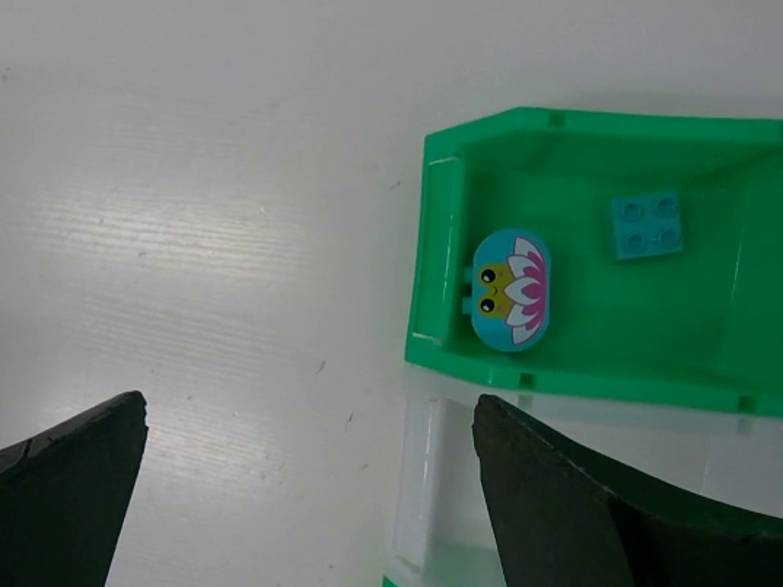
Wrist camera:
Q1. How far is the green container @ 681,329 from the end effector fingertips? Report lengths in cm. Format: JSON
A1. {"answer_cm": 25.4}

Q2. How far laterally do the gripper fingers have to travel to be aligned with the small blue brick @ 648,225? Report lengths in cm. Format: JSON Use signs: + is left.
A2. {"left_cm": -16.7}

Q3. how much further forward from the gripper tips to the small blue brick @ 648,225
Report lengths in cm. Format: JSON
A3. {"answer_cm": 14.8}

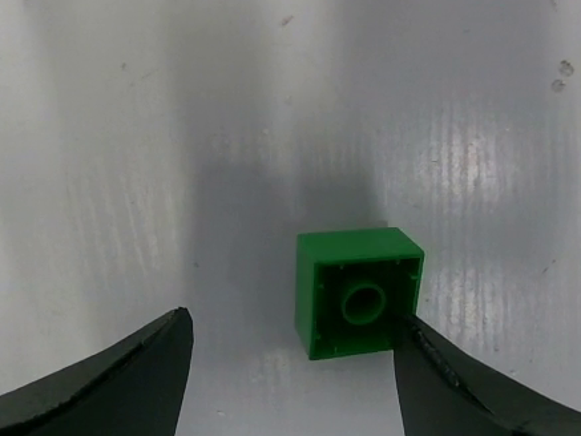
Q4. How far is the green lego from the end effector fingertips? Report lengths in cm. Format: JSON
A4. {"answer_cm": 2.3}

